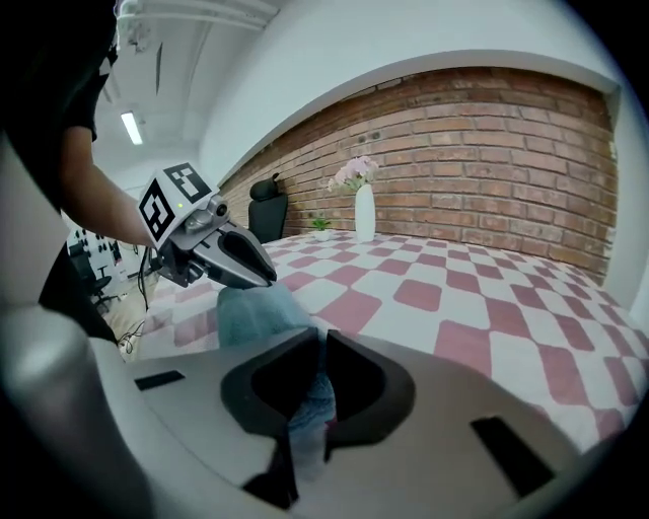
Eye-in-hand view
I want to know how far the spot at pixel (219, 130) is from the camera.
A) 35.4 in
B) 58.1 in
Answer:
B) 58.1 in
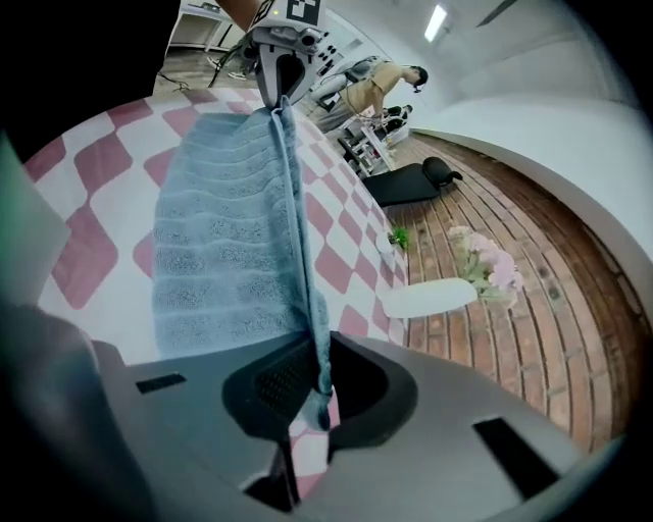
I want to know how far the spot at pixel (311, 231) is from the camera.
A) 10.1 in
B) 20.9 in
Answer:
A) 10.1 in
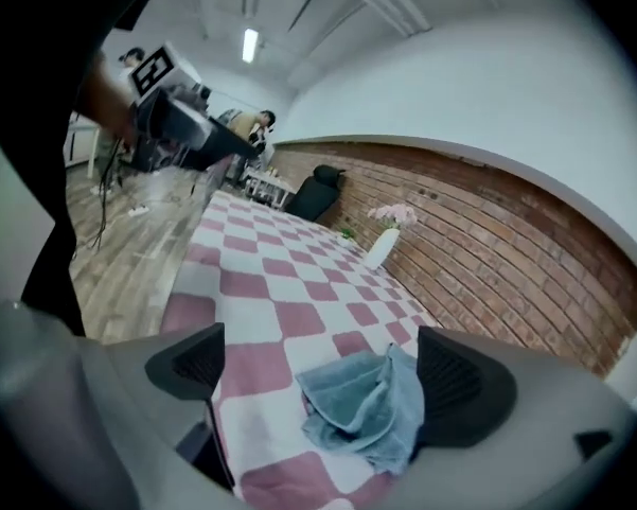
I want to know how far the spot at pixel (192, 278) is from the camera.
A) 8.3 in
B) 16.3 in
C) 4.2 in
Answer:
A) 8.3 in
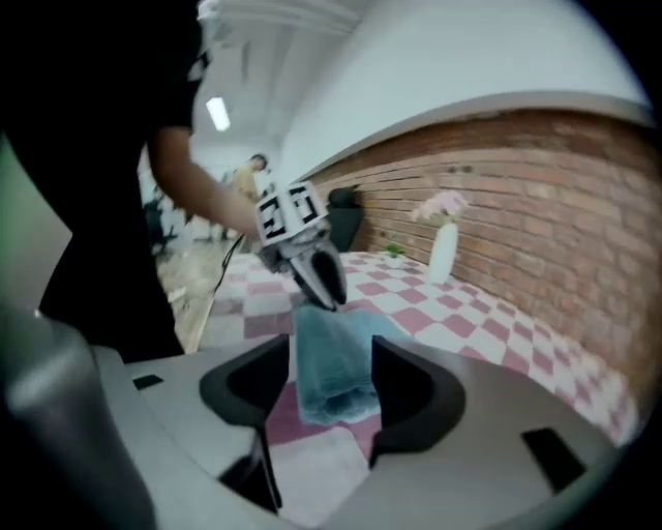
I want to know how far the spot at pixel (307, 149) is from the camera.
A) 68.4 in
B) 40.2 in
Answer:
A) 68.4 in
